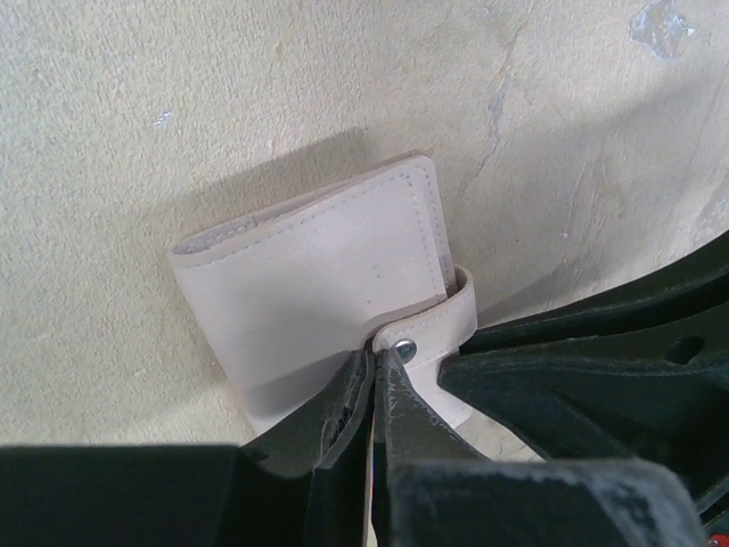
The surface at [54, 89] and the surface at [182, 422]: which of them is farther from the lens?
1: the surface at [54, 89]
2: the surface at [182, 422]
2
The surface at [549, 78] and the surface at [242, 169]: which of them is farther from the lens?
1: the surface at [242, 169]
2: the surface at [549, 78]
2
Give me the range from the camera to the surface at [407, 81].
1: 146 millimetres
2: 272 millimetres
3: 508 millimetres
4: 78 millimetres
1
